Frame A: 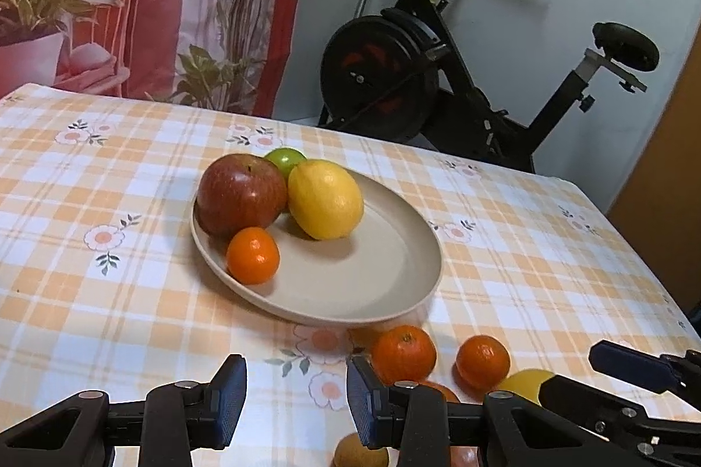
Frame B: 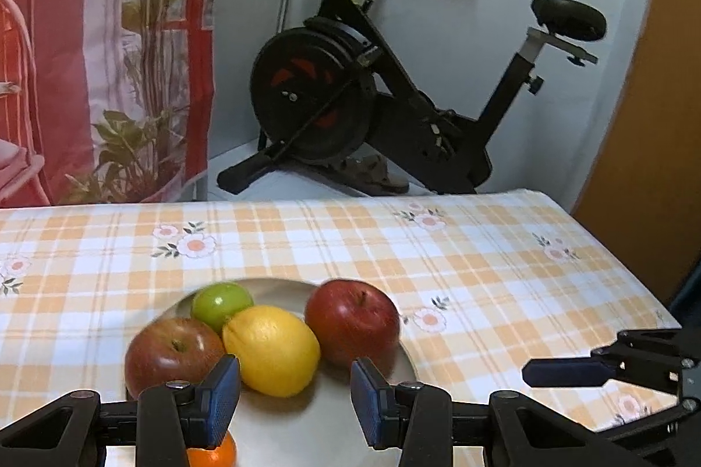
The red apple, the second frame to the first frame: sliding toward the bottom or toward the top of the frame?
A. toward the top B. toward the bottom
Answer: A
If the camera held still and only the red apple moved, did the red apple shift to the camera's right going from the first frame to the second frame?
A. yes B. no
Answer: A
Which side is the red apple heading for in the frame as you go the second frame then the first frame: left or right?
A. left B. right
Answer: A
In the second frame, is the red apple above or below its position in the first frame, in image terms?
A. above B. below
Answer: B
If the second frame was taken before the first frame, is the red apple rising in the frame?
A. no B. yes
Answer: B
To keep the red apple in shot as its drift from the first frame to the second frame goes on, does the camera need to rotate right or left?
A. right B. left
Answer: A
